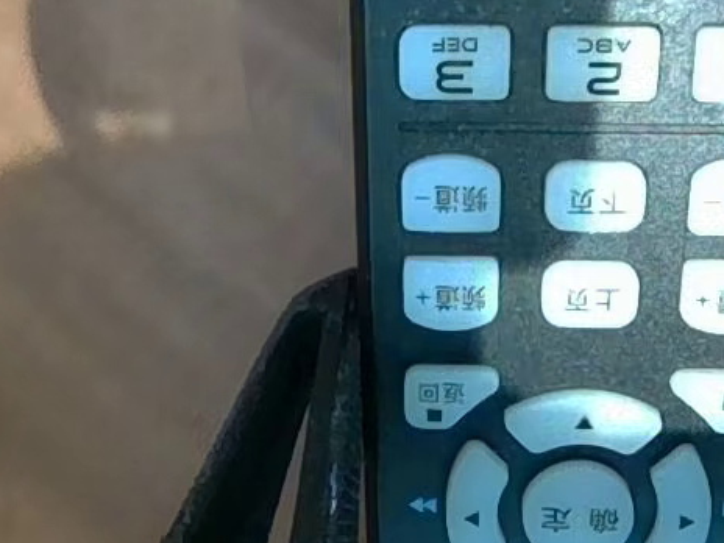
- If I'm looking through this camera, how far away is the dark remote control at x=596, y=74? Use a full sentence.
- In this image, the depth of the dark remote control at x=596, y=74 is roughly 96 millimeters.
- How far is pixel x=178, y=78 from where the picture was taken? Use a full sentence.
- Measured from the camera, pixel x=178, y=78 is 148 millimeters away.
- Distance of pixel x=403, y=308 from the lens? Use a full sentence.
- From the viewpoint of this photo, pixel x=403, y=308 is 105 millimeters away.
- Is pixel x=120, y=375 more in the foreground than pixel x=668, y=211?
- no
